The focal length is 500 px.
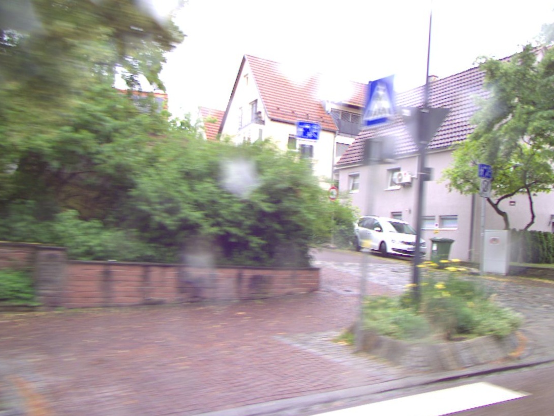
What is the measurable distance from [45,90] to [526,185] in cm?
2020

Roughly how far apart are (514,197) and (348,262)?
11.4 metres

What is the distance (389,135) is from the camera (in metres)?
6.29

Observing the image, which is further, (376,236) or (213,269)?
(376,236)

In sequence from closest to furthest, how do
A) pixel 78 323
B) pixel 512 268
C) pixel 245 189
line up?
1. pixel 78 323
2. pixel 245 189
3. pixel 512 268

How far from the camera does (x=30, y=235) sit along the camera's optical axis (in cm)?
908

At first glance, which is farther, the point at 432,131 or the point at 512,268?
the point at 512,268

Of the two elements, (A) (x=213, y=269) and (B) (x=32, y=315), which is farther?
(A) (x=213, y=269)

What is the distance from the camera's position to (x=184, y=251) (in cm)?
986

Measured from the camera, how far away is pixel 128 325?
23.6 feet

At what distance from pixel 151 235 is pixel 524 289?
32.9 feet

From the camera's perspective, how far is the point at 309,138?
13.1 metres

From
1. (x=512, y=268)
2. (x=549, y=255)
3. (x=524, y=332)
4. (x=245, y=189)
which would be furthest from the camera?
(x=549, y=255)

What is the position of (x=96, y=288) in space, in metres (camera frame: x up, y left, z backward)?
(-1.34, 3.13, -8.51)

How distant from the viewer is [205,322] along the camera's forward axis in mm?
7816

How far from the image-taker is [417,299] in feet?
26.3

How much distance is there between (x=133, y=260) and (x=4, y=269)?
84.3 inches

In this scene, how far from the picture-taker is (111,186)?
11.3 m

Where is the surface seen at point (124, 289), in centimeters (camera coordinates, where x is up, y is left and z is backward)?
(-138, 271, -875)

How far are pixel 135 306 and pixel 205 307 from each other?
1.26m

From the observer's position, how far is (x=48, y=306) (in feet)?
26.3

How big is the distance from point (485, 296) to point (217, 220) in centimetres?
498

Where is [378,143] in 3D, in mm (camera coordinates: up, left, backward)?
(769, -1256, -6377)
